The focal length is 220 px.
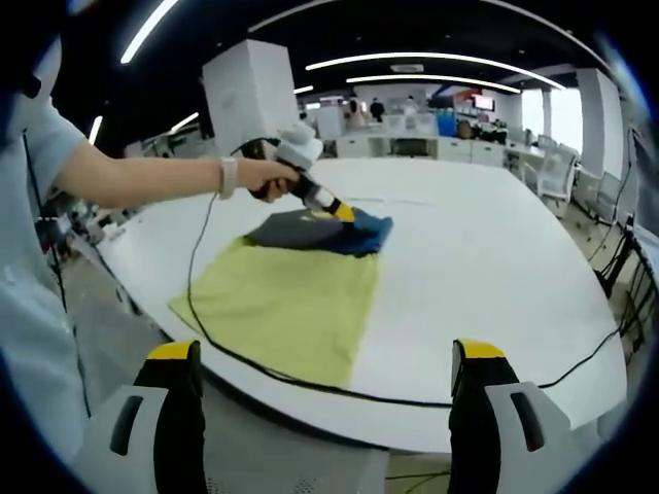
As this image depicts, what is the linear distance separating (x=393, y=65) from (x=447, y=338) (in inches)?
262.09

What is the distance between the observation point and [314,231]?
0.505 meters

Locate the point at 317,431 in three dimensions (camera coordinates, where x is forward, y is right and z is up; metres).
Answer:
(0.170, -0.009, -0.196)

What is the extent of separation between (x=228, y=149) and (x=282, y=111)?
1.026 meters

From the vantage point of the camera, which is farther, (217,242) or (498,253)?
(217,242)

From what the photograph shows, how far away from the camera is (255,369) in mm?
238

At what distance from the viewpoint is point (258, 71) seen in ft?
7.185

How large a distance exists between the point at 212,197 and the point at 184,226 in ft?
1.087

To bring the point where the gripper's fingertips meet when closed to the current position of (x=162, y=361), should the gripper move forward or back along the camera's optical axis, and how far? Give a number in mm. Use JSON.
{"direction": "back", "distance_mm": 59}

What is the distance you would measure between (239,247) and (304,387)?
0.373 metres

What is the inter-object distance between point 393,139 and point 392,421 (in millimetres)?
3567

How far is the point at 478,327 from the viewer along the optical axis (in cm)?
23.0

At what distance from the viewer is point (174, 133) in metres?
4.421

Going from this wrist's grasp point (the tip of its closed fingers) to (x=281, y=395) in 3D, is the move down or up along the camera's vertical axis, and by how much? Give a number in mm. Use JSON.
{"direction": "down", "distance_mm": 117}

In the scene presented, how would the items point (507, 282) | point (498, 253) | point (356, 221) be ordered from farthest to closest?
point (356, 221) > point (498, 253) > point (507, 282)

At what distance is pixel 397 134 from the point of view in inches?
83.40

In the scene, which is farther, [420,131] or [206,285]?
[420,131]

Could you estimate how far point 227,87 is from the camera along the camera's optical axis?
232.2 cm

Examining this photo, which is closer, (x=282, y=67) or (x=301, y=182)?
(x=301, y=182)

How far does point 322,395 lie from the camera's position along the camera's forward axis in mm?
204

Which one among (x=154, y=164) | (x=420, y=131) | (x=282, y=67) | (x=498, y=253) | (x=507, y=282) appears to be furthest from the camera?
(x=282, y=67)

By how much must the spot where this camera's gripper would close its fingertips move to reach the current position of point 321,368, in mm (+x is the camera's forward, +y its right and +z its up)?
(104, -16, -90)

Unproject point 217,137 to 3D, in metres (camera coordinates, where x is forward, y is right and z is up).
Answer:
(2.861, -1.729, 1.757)

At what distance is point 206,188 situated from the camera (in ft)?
0.885

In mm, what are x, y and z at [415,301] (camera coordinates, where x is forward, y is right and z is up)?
(297, 132, -79)

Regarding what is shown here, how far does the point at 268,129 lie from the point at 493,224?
2970mm

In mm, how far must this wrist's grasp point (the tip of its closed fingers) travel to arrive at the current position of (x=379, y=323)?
167
